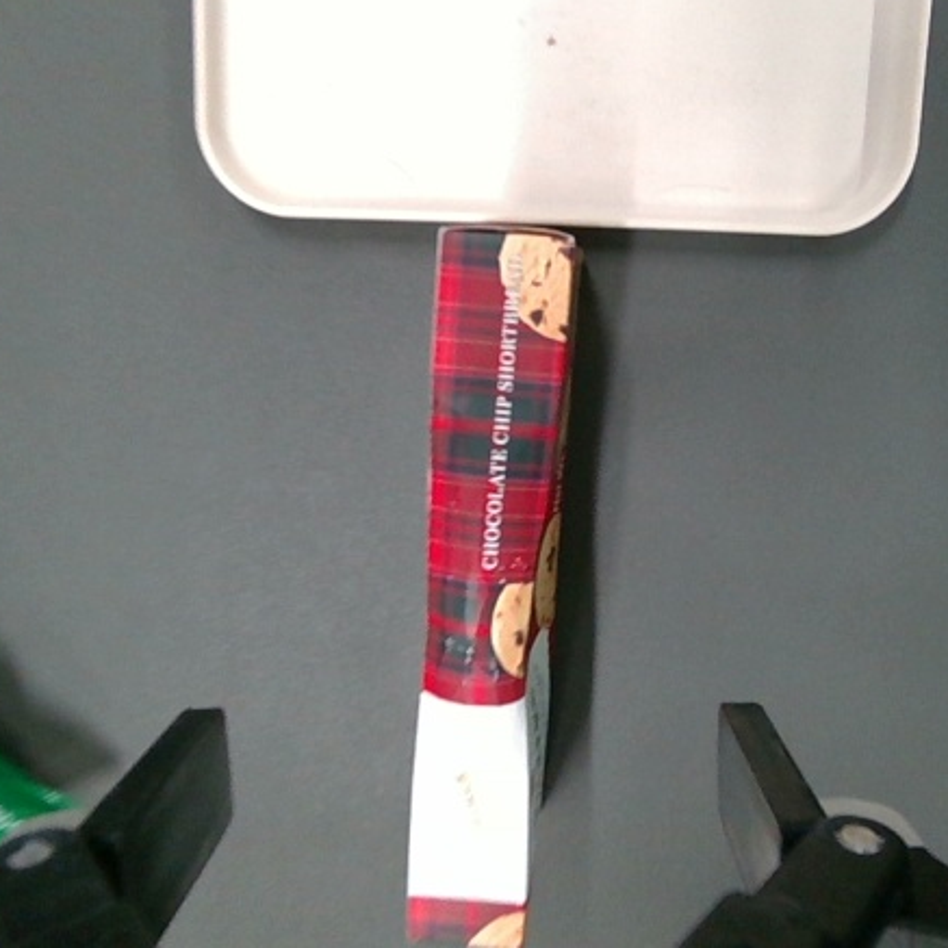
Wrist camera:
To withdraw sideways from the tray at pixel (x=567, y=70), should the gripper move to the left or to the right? Left.
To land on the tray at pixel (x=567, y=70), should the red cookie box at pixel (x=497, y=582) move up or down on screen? Up.
